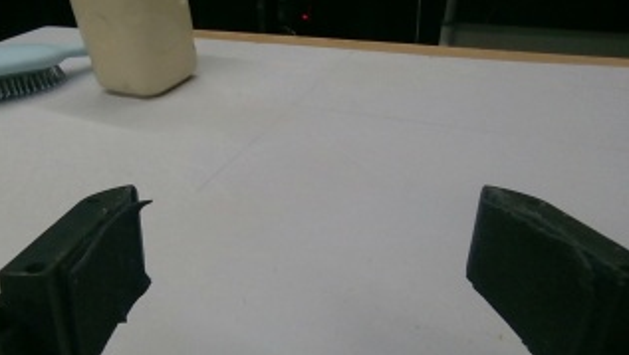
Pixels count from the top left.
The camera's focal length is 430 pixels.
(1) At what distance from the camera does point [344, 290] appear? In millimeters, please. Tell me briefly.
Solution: From the lens, point [344, 290] is about 191 mm away.
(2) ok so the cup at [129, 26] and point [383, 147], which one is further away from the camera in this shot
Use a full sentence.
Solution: In this photo, of the cup at [129, 26] and point [383, 147], the more distant one is the cup at [129, 26].
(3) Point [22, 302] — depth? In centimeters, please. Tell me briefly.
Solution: Point [22, 302] sits 5.9 cm from the camera.
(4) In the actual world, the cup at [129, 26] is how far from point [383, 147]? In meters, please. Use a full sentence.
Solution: The distance of the cup at [129, 26] from point [383, 147] is about 0.229 m.
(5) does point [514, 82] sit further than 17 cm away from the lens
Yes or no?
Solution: Yes.
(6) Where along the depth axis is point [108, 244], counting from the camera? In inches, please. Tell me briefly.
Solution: Measured from the camera, point [108, 244] is 3.0 in away.
